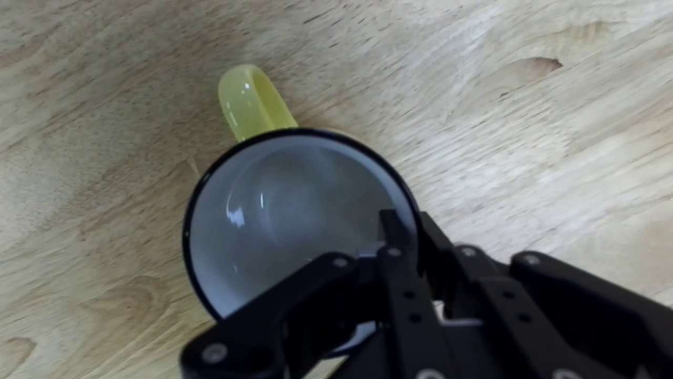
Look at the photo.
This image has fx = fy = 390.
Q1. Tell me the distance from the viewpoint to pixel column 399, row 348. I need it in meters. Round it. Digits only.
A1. 0.08

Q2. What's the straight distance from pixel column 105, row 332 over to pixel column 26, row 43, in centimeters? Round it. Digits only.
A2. 18

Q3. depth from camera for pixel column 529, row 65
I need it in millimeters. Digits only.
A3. 228

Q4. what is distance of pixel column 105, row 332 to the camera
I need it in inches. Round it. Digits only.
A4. 10

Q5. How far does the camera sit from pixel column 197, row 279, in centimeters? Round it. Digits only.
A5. 16

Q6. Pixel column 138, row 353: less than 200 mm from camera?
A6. no

